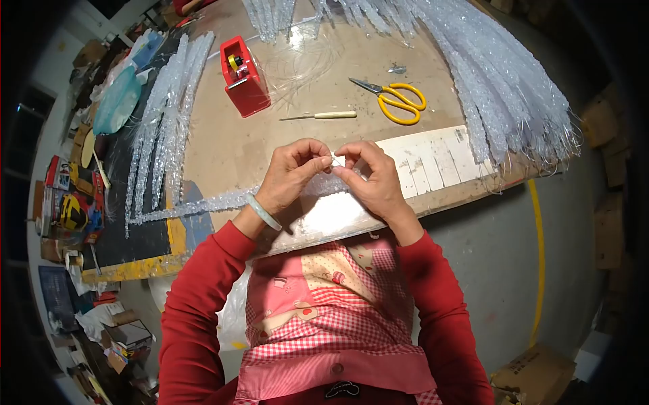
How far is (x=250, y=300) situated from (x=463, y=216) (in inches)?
41.73

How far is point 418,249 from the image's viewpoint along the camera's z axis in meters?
0.293

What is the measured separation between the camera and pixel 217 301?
26.0 centimetres

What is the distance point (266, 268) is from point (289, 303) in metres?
0.099

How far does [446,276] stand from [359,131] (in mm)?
298

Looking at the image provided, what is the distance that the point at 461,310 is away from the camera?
254 mm

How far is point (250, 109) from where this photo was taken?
38.1 centimetres

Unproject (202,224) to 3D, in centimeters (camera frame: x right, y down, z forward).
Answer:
(-24.5, 3.8, 38.3)

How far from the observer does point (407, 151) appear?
1.137ft

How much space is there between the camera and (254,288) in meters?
0.460

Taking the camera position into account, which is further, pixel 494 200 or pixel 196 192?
pixel 494 200

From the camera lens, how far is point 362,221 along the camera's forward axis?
0.342 m

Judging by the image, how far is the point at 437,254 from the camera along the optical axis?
29.0cm

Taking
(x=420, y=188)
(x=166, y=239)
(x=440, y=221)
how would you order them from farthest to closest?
(x=440, y=221)
(x=166, y=239)
(x=420, y=188)

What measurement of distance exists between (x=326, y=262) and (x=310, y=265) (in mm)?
38

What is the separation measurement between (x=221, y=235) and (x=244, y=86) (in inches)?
10.68

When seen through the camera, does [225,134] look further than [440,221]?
No

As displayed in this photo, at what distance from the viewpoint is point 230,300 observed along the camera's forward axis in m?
0.585

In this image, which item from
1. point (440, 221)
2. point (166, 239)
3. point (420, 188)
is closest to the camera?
point (420, 188)

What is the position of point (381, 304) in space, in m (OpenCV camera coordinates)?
(0.132, 0.215, 0.406)

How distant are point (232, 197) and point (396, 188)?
27.5cm

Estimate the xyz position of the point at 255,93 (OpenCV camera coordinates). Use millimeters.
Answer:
(-126, -219, 348)

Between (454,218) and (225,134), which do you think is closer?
(225,134)
